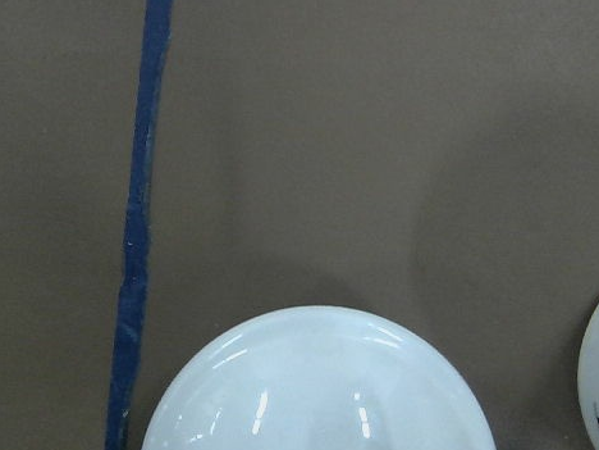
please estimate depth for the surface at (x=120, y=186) Approximately 8 inches.
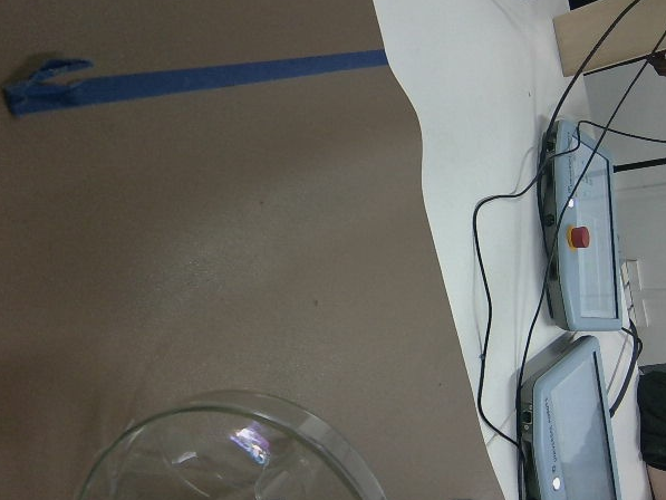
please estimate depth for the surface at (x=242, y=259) Approximately 10 inches.
